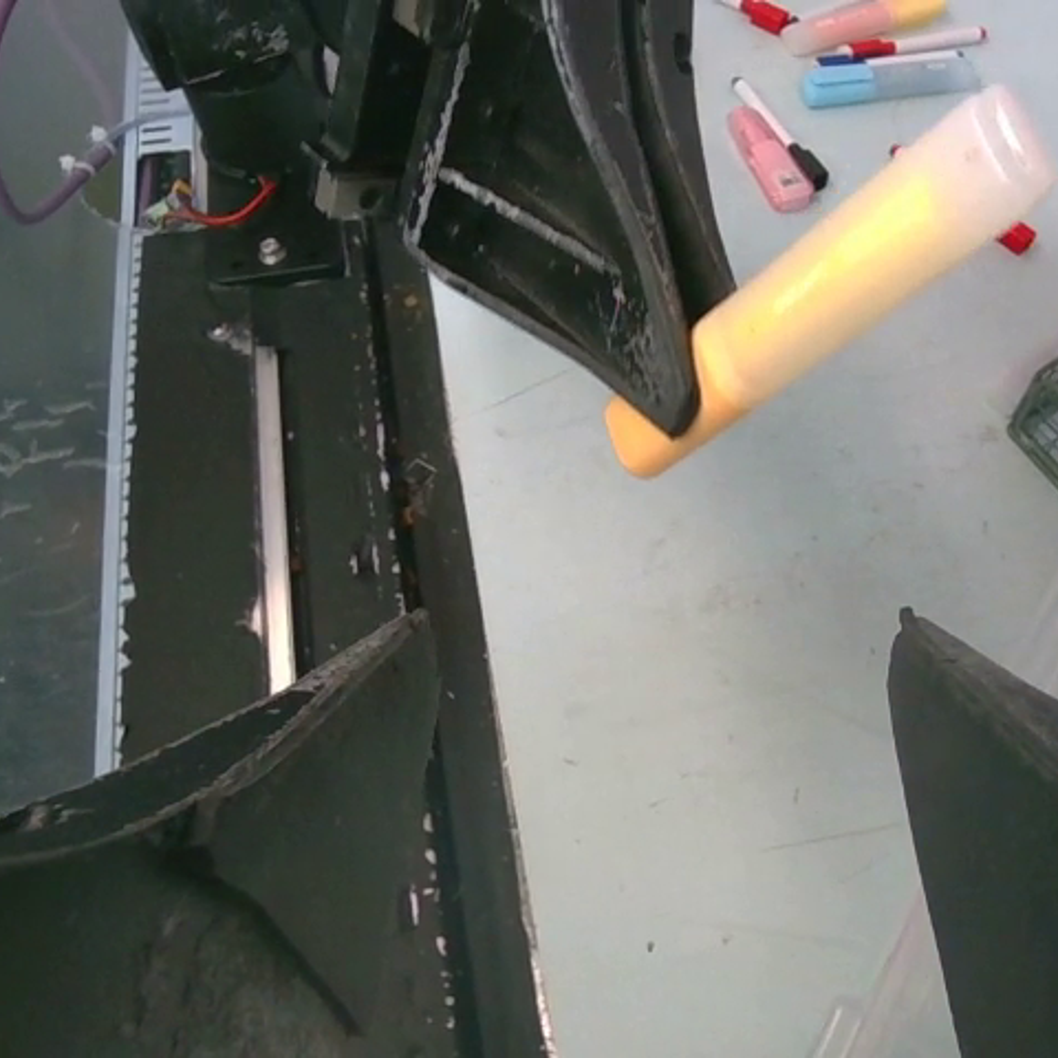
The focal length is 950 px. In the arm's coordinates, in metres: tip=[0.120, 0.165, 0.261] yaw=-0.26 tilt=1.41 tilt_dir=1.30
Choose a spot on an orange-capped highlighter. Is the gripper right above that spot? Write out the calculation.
Orange-capped highlighter: pixel (957, 188)
Spot straight below the gripper: (634, 897)
Gap right in the picture ≈ 0.049 m
Gap up in the picture ≈ 0.072 m
Picture right, in the arm's axes = (cos(yaw), sin(yaw)) = (cos(-0.26), sin(-0.26)) = (0.966, -0.257)
Picture up, in the arm's axes = (-sin(yaw), cos(yaw)) = (0.257, 0.966)
Move = gap right × picture right + gap up × picture up = 0.049 × (0.966, -0.257) + 0.072 × (0.257, 0.966) = (0.066, 0.057) m
New position = tip + move = (0.120, 0.165) + (0.066, 0.057) = (0.186, 0.222) m
Length of the move = √(0.066² + 0.057²) = 0.087 m
Lined up (within 0.02 m)? 0.087 ≥ 0.02, so no
